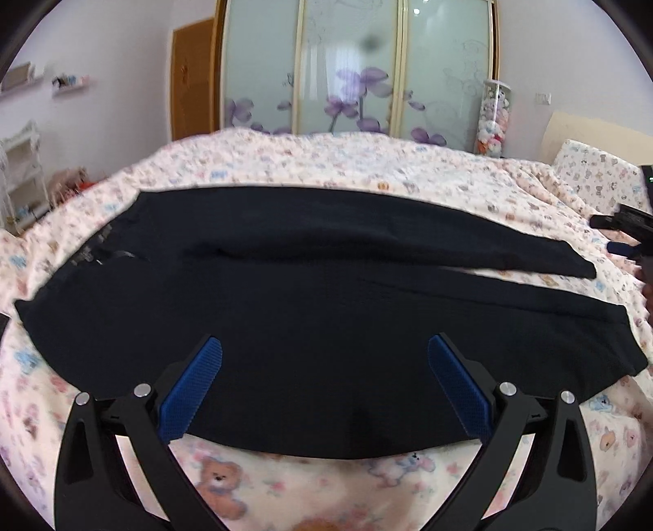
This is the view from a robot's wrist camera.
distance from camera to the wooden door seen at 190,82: 1999 millimetres.
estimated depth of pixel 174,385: 65 millimetres.
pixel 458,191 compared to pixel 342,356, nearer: Pixel 342,356.
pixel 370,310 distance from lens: 210 millimetres.
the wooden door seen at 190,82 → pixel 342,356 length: 3285 millimetres.
